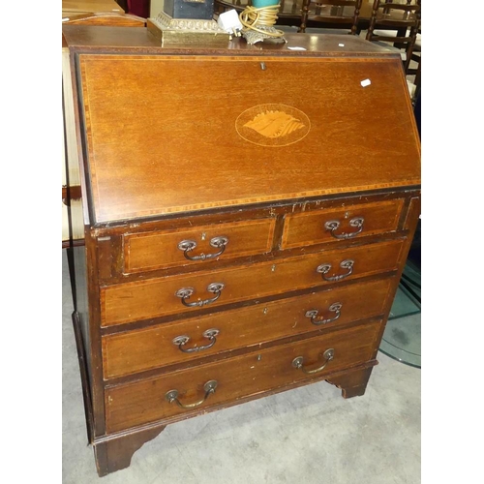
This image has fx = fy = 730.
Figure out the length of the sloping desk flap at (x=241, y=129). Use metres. 0.79 m
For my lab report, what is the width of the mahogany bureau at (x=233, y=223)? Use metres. 0.86 m
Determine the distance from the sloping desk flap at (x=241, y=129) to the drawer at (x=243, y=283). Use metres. 0.39 m
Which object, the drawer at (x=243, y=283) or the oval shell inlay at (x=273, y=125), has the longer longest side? the drawer
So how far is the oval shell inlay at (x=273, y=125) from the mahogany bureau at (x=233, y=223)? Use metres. 0.27 m
